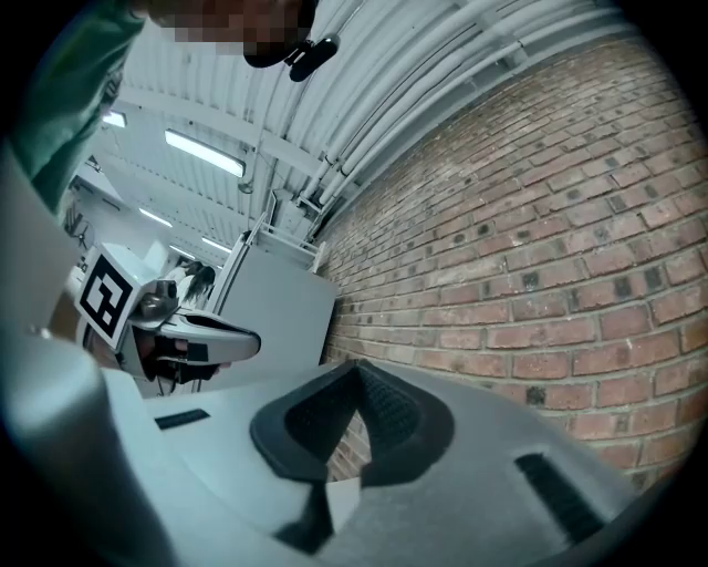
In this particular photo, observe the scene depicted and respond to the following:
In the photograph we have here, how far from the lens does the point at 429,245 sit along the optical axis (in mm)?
569

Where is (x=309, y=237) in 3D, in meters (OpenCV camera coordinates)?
(-0.709, -0.609, 2.406)

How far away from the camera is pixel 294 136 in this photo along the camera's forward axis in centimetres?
139.5

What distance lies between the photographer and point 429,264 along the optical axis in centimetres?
53.7

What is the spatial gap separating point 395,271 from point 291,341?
1.832 ft

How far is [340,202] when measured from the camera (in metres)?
1.946

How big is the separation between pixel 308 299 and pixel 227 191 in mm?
2971

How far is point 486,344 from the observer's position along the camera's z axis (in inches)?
12.00

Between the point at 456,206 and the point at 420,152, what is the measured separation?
655 millimetres

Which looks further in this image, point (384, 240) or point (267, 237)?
point (267, 237)

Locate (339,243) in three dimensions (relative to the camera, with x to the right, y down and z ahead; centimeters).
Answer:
(-15.5, -31.1, 145.1)

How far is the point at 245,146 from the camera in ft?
4.846

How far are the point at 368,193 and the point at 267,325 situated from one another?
1.251 meters

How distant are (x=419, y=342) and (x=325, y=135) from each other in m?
1.914

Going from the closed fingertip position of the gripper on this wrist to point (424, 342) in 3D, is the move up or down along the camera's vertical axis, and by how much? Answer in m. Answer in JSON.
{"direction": "down", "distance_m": 0.133}

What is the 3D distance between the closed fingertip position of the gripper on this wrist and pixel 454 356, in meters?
0.380

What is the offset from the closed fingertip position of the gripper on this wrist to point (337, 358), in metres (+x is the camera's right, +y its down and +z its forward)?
(-0.084, 0.338, 0.657)

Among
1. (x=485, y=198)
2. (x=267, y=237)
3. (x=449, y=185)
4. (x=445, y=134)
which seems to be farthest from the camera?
(x=267, y=237)

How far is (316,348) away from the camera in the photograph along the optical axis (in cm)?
77.0

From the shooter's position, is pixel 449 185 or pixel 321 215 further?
pixel 321 215

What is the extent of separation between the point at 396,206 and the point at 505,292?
2.349 ft

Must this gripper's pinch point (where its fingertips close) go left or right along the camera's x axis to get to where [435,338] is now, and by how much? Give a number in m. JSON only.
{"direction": "right", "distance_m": 0.224}

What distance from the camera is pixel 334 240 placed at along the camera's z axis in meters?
1.586

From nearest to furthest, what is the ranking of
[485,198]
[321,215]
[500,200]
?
1. [500,200]
2. [485,198]
3. [321,215]

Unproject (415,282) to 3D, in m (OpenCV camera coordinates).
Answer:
(0.205, 0.017, 0.563)

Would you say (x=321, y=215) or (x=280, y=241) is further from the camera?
(x=321, y=215)

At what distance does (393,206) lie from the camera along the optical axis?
90.3 cm
